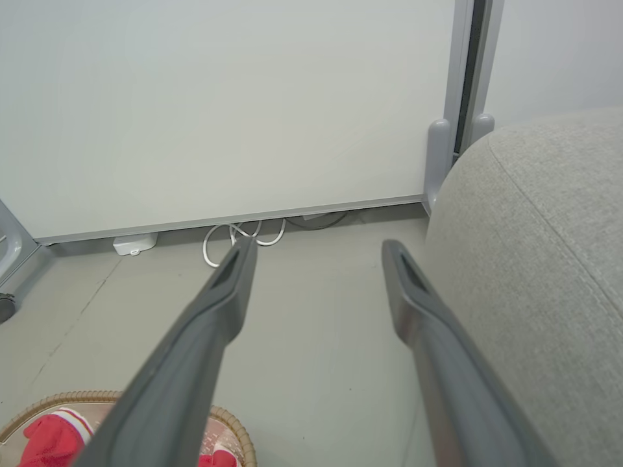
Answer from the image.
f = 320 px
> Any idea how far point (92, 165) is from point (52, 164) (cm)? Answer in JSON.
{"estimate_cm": 8.2}
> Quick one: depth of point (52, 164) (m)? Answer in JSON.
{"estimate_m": 0.632}
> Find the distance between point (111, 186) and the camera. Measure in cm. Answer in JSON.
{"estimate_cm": 66.3}
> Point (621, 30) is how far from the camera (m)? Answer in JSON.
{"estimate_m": 0.457}
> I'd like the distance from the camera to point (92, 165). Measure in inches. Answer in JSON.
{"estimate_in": 24.9}
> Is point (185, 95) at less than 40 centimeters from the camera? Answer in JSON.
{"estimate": false}
